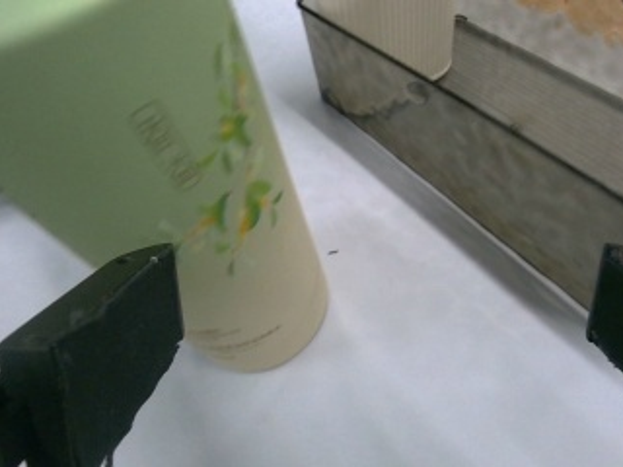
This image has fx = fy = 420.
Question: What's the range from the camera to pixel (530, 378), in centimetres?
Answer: 19.1 centimeters.

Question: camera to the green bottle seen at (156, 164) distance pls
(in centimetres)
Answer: 10.1 centimeters.

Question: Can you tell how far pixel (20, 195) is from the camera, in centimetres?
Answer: 9.9 centimeters.

